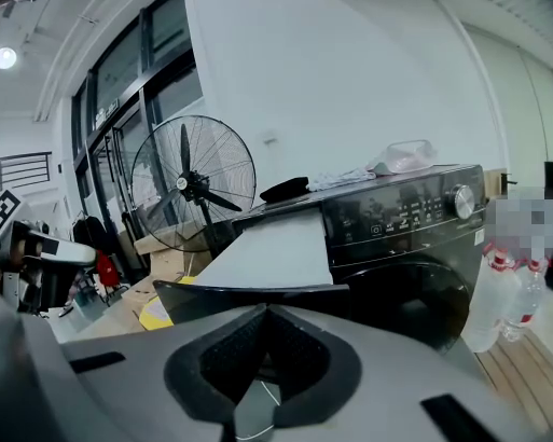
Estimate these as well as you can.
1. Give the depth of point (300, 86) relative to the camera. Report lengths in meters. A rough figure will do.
Maybe 0.90 meters.
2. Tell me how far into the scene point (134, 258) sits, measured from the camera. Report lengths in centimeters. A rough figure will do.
Looks like 205 centimeters.
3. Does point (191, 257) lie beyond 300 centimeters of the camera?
No
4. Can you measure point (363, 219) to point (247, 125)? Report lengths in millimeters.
About 1070 millimeters apart.
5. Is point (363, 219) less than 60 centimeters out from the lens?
Yes
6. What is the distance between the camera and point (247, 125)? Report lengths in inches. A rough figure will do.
Roughly 41 inches from the viewpoint.
